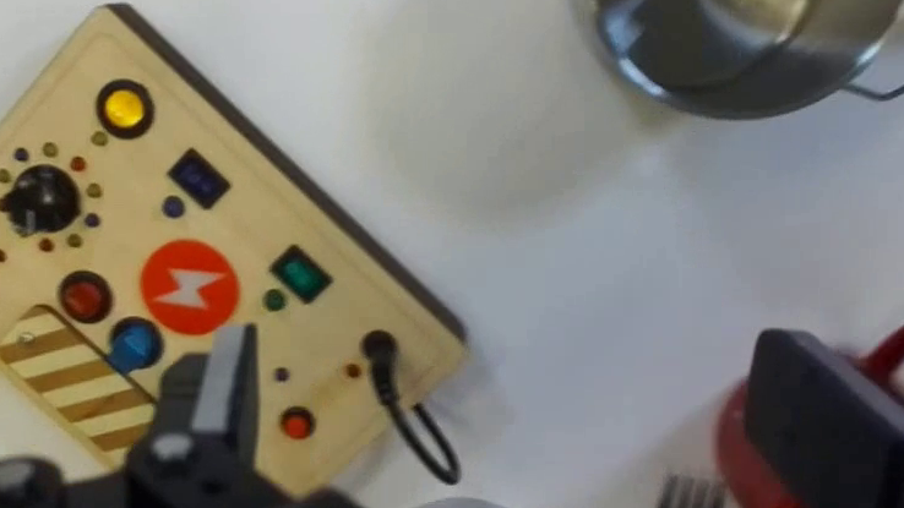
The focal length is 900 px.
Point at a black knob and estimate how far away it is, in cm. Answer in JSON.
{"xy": [44, 200], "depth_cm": 34.9}
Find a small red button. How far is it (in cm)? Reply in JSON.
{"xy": [297, 422], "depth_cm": 36.4}
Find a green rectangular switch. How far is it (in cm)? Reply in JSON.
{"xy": [299, 273], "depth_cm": 34.7}
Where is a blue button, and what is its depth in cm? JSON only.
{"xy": [136, 345], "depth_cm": 35.9}
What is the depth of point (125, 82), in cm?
33.5
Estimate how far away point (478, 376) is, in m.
0.385
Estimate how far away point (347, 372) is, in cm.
36.0
